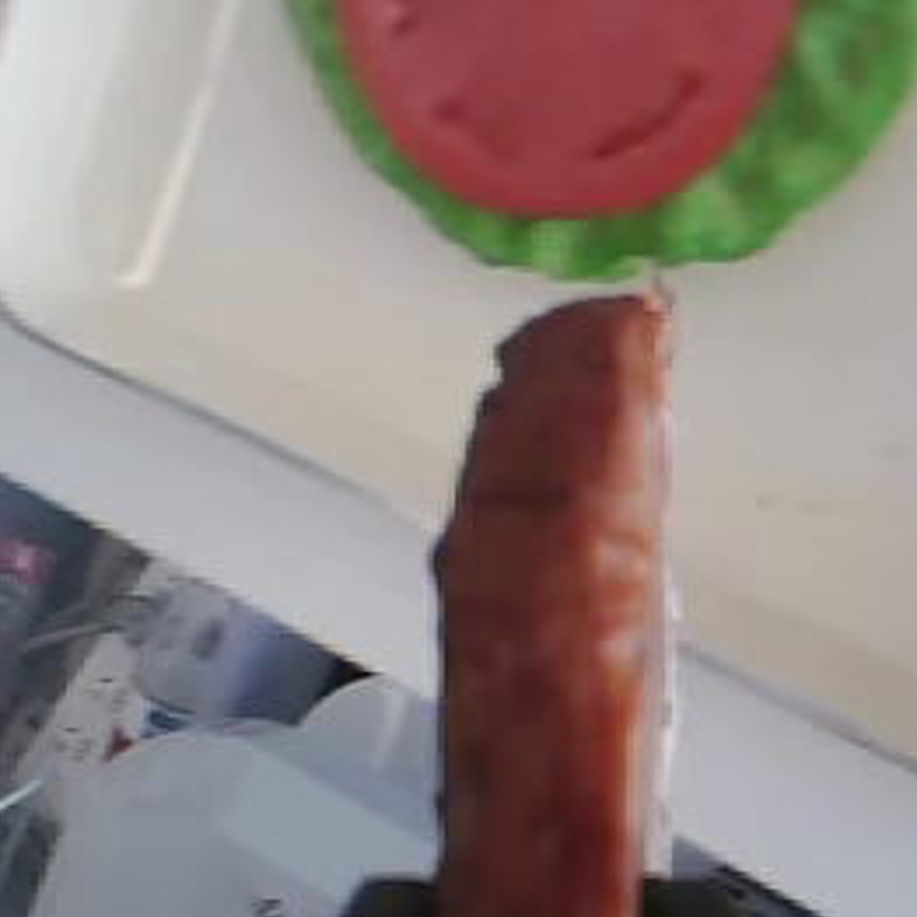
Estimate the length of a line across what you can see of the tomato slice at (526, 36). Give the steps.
Actual size: about 7.6 cm
Endpoints: (344, 36), (789, 36)
Apparent size = 789 - 344 = 445 px
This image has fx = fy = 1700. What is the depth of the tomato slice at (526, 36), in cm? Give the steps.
Distance = focal length * actual size / apparent size = 1700 * 7.6 / 445 = 29.0 cm
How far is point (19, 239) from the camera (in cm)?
33.9
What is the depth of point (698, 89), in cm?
27.1
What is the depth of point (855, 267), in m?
0.291
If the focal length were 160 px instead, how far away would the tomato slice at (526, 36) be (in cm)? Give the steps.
Distance = focal length * actual size / apparent size = 160 * 7.6 / 445 = 2.7 cm
